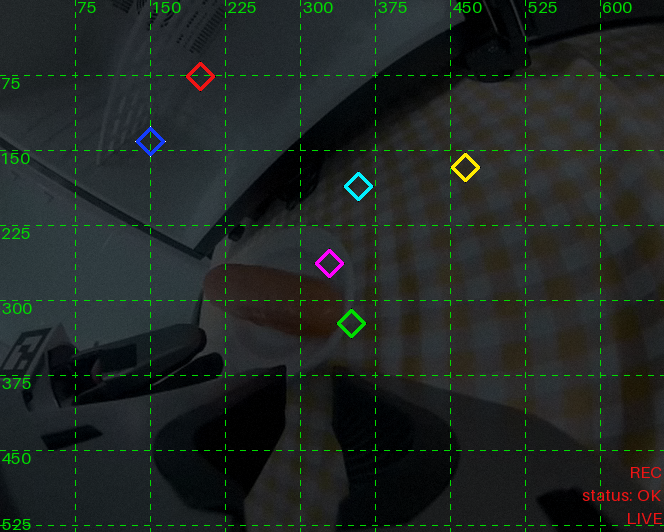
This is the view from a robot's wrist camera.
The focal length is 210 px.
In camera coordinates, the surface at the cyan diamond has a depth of 16.5 centimeters.
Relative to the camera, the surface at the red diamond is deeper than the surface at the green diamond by 10.9 centimeters.
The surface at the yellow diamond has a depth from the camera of 10.8 centimeters.
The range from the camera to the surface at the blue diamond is 23.7 centimeters.
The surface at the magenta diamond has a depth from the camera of 15.0 centimeters.
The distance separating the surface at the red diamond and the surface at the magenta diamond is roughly 36.3 centimeters.
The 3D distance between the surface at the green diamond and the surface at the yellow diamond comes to 11.0 centimeters.
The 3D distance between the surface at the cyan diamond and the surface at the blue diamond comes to 33.5 centimeters.
